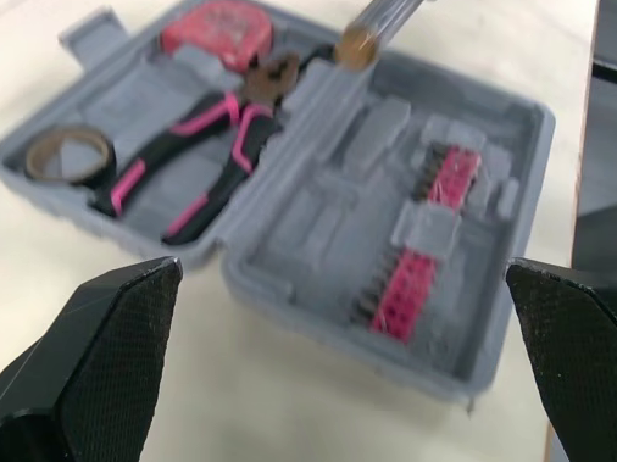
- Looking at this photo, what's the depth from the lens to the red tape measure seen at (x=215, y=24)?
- Roughly 306mm from the viewpoint.
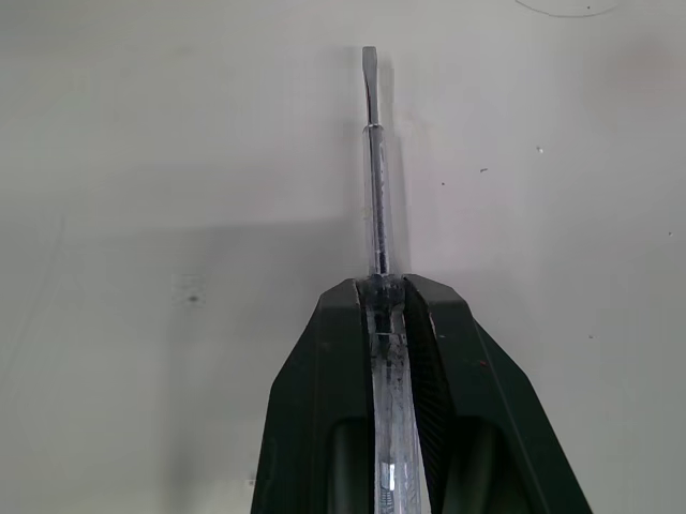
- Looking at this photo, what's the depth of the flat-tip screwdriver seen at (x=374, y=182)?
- Roughly 111mm from the viewpoint.
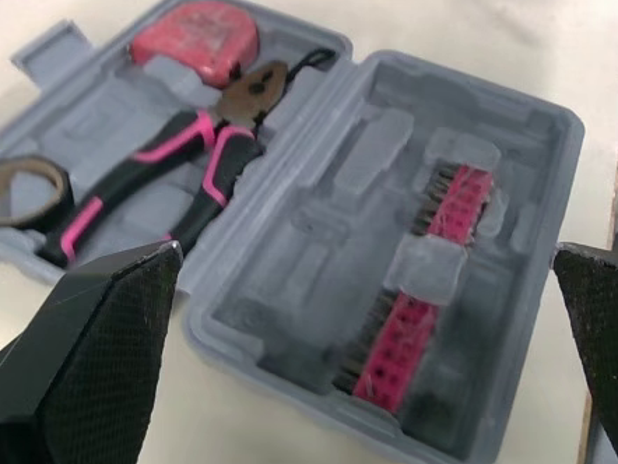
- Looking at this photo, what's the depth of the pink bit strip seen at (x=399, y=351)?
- Roughly 205mm from the viewpoint.
